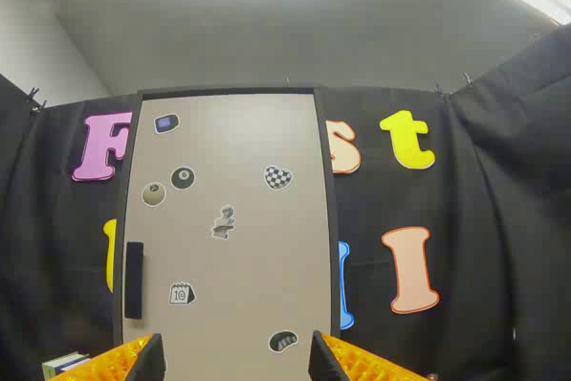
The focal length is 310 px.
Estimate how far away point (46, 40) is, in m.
1.672
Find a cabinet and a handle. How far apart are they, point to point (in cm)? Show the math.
Cabinet: pixel (230, 270), depth ~ 49.7 cm
Handle: pixel (134, 279), depth ~ 48.5 cm
Offset in the image plane ~ 15.9 cm
Depth offset = 49.7 - 48.5 = 1.2 cm
Total distance = sqrt(offset in the image plane**2 + depth offset**2) = sqrt(15.9**2 + 1.2**2) = 15.9 cm
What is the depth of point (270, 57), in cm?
224.0
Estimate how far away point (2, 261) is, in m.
0.895
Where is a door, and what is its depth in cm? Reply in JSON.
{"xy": [236, 374], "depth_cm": 44.9}
